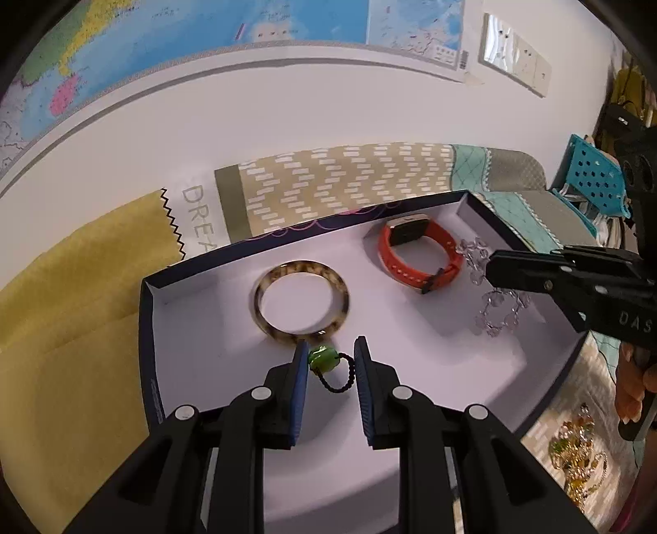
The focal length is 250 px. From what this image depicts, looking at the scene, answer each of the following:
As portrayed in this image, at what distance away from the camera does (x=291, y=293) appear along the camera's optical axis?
16.7 cm

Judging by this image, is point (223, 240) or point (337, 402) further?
point (223, 240)

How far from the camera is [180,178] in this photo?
0.613 ft

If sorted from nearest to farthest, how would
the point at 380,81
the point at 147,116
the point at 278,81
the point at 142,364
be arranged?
the point at 142,364 → the point at 147,116 → the point at 278,81 → the point at 380,81

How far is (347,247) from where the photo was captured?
0.629ft

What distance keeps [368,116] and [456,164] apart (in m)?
0.150

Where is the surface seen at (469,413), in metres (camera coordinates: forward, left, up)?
(0.065, -0.045, -0.042)

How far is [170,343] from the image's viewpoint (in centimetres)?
13.0

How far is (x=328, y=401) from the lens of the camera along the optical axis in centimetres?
12.8

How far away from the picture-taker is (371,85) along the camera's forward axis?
0.194 m

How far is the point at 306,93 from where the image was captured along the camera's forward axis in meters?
0.182

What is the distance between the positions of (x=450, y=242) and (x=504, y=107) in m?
0.325

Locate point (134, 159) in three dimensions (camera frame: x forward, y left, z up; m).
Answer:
(0.152, 0.172, 0.111)

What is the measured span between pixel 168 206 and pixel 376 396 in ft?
0.715

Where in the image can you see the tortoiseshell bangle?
(302, 304)

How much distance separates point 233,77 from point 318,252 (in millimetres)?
169

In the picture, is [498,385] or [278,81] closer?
[498,385]

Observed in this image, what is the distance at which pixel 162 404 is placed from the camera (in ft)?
0.339
